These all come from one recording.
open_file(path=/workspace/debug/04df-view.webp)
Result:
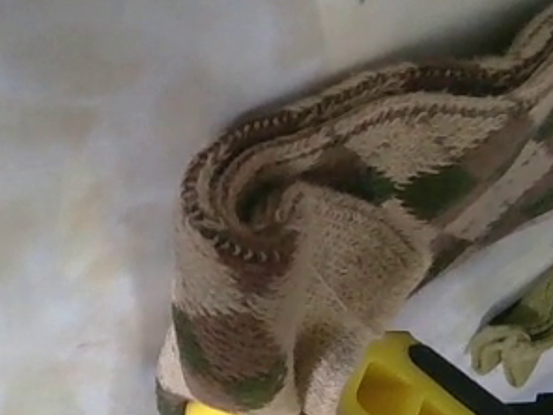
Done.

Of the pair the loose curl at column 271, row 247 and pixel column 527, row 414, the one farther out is pixel column 527, row 414.
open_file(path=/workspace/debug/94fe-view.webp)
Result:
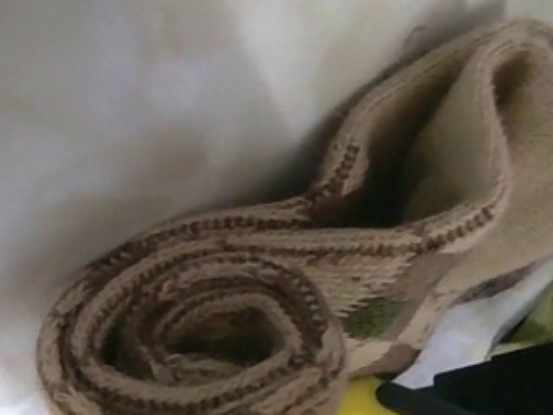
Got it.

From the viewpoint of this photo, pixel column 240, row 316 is 3.5 inches away.
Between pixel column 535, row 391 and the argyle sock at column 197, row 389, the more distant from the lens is pixel column 535, row 391.
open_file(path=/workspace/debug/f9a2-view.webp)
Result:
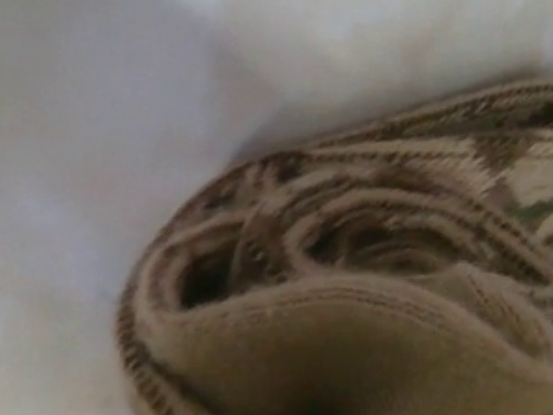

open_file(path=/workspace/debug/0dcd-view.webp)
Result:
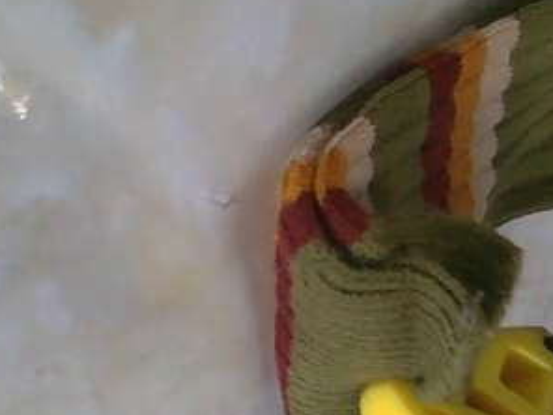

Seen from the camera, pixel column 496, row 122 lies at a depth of 7.2 inches.
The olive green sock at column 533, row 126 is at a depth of 7.8 inches.
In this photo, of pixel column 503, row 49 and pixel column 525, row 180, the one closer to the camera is pixel column 503, row 49.
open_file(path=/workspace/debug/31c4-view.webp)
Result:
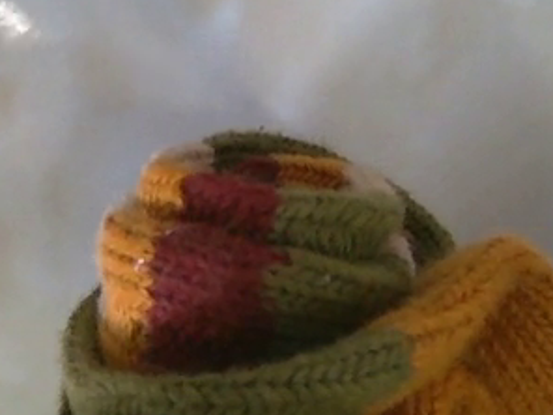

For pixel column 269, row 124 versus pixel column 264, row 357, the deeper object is pixel column 269, row 124.
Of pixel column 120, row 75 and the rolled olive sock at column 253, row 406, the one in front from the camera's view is the rolled olive sock at column 253, row 406.
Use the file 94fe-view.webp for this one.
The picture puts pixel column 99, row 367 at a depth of 3.1 inches.
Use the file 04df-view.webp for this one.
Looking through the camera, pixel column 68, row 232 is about 3.7 inches away.
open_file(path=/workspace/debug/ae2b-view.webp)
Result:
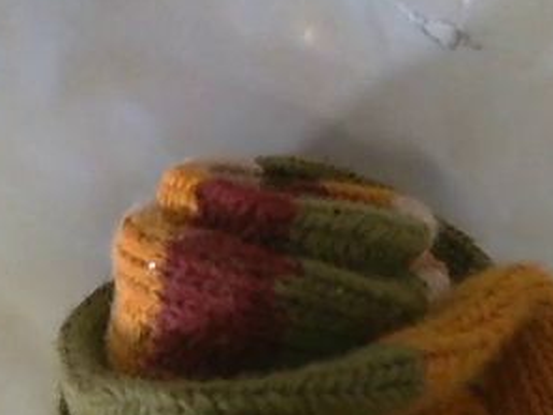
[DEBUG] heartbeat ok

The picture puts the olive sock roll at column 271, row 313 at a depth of 2.3 inches.
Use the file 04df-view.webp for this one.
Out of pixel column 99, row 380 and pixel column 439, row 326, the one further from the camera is pixel column 439, row 326.
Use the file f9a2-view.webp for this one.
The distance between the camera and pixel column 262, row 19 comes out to 3.7 inches.
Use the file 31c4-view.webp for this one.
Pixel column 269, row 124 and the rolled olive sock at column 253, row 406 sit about 2.4 inches from each other.
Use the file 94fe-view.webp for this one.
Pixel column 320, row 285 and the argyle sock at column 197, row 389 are 1.1 inches apart.
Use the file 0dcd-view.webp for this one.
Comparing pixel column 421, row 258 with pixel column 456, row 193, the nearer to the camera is pixel column 421, row 258.
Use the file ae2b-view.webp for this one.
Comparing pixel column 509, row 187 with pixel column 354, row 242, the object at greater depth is pixel column 509, row 187.
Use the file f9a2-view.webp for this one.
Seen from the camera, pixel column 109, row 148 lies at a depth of 3.6 inches.
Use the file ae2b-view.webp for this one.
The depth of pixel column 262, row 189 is 2.6 inches.
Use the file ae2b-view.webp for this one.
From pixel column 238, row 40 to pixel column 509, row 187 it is 1.8 inches.
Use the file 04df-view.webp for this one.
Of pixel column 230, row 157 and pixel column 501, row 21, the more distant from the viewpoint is pixel column 501, row 21.
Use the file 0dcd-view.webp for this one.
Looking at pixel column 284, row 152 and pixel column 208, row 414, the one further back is pixel column 208, row 414.
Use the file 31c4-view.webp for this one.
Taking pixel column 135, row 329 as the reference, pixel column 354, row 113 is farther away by 2.1 inches.
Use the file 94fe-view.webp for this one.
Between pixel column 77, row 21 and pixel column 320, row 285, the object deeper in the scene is pixel column 320, row 285.
